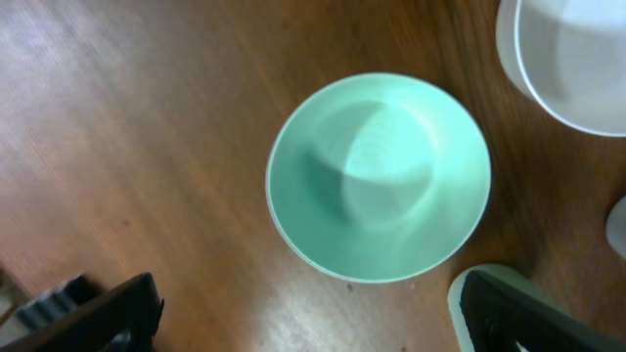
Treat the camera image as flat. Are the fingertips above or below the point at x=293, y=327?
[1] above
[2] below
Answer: 1
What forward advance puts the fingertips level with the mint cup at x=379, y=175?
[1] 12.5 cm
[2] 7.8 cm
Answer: 1
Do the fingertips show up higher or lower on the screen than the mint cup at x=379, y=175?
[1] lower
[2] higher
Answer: 1
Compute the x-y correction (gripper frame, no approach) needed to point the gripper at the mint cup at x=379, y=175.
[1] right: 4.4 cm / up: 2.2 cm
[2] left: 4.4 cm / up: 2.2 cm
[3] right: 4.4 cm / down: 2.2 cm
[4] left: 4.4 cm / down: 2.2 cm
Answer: 3
